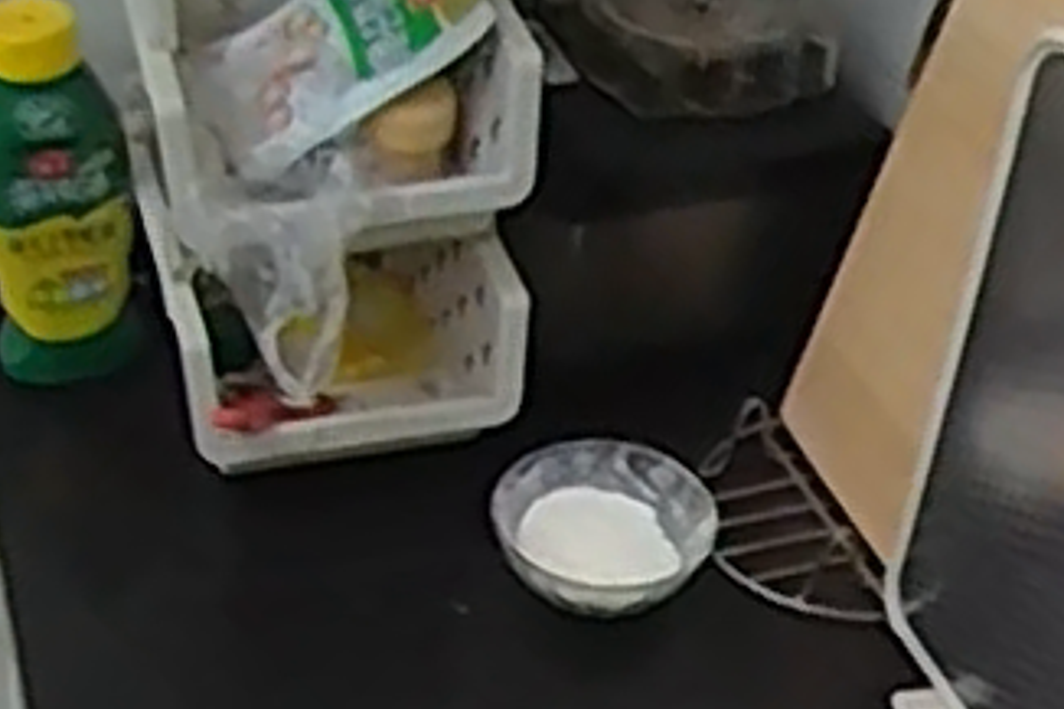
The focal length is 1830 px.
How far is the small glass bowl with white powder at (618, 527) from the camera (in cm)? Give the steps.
Edges: (489, 522), (718, 522)
Physical span ≈ 12.9 cm
Span in the image = 718 - 489 = 229 px
Distance = focal length × physical span / span in the image = 1830 × 12.9 / 229 = 103.1 cm
